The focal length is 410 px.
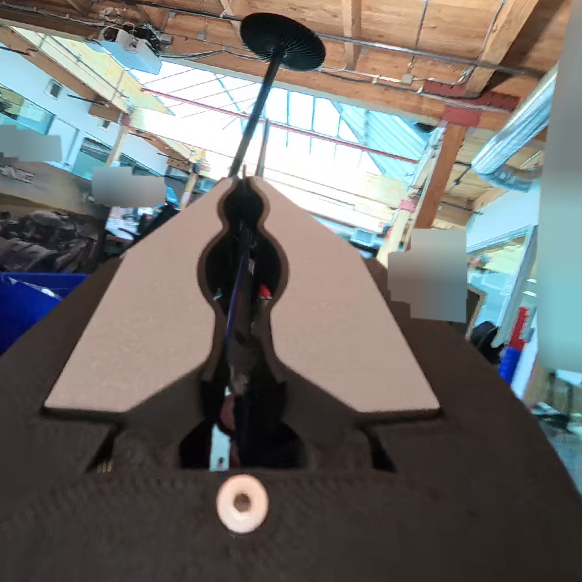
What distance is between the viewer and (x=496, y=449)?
6.7cm

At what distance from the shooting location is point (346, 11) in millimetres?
3211

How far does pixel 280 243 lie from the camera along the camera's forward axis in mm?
99

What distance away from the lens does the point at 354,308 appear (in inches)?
3.35

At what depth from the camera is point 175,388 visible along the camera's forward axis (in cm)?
6.9

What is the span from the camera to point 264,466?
17.6 cm

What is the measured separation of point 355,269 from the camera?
0.09 m

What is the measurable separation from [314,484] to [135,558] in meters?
0.02

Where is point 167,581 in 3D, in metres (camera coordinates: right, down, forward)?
(-0.014, 0.030, 0.048)

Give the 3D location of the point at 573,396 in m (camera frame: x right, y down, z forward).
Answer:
(2.536, 0.884, 4.326)

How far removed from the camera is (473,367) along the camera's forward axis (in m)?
0.08

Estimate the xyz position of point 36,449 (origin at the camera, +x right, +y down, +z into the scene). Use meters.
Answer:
(-0.037, 0.022, 0.059)

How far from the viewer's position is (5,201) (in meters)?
0.49
